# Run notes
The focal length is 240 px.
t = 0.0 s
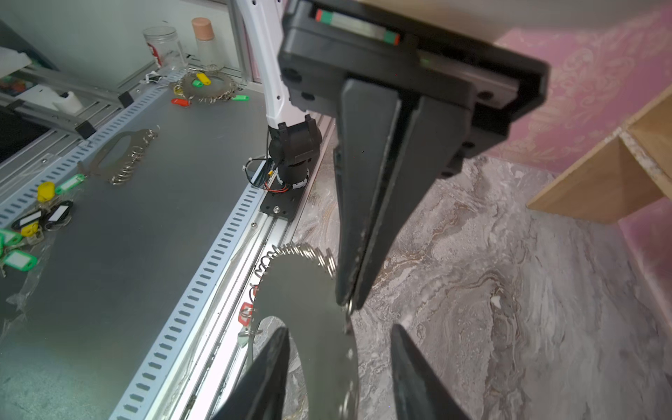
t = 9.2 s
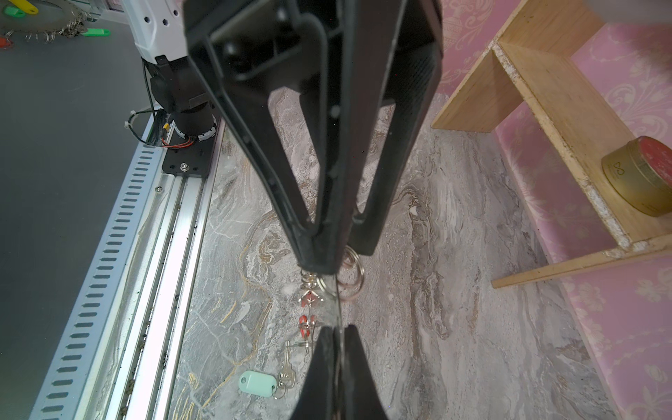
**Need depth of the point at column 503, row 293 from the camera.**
Roughly 46.1 centimetres.

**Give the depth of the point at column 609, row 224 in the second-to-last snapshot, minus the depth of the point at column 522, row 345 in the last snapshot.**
13.1 centimetres.

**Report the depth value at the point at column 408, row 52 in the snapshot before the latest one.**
Roughly 8.2 centimetres.

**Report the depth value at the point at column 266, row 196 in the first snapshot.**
Roughly 48.5 centimetres.

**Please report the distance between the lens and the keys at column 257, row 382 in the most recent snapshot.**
Roughly 30.8 centimetres.

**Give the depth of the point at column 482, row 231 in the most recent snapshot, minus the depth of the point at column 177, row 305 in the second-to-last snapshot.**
15.1 centimetres.

